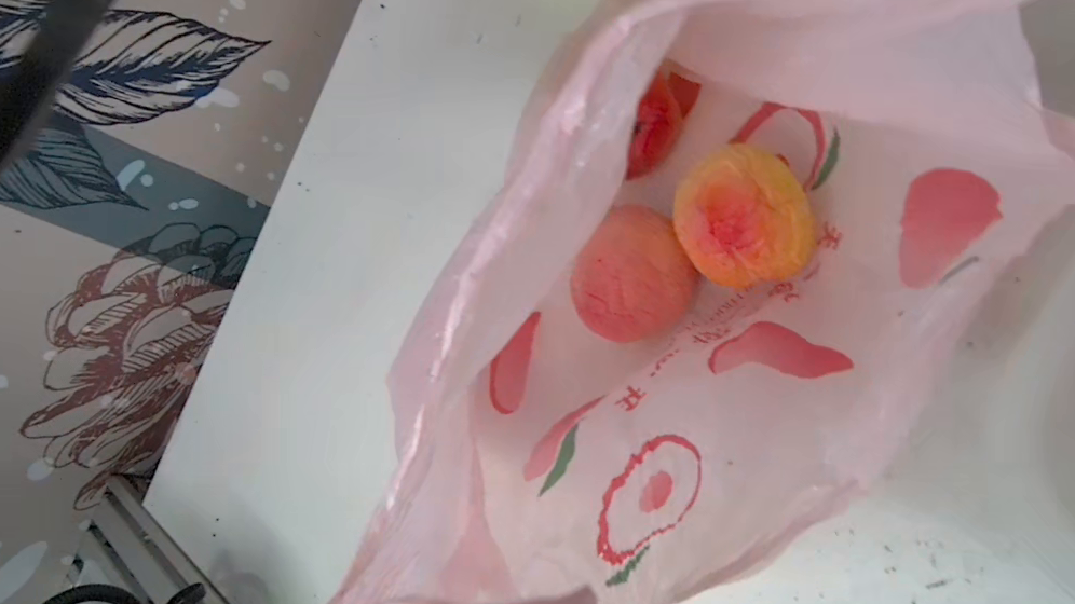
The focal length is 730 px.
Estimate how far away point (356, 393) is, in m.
0.52
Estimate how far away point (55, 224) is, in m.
0.62
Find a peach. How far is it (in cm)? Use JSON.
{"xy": [742, 208], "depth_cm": 34.4}
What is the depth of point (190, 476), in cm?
60.6
